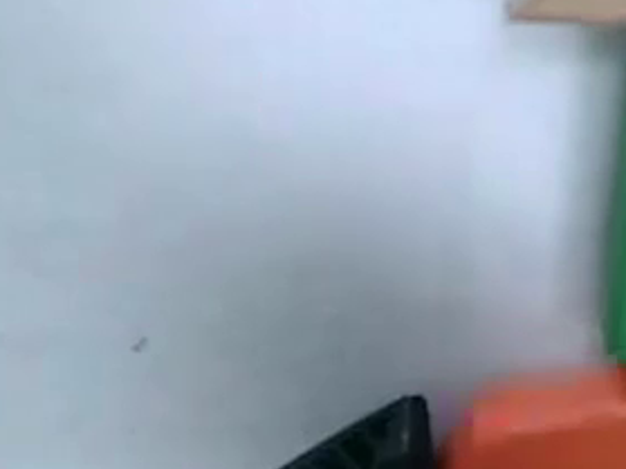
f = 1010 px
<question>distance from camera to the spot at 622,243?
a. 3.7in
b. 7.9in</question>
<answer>a</answer>
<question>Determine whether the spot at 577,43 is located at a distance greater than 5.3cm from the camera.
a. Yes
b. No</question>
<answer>a</answer>
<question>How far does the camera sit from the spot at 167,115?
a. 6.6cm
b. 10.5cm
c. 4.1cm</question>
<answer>b</answer>
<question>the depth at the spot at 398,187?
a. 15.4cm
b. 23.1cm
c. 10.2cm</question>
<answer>c</answer>
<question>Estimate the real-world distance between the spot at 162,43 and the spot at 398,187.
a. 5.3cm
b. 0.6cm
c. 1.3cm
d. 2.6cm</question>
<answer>d</answer>
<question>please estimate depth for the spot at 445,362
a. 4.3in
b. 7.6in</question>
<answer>a</answer>
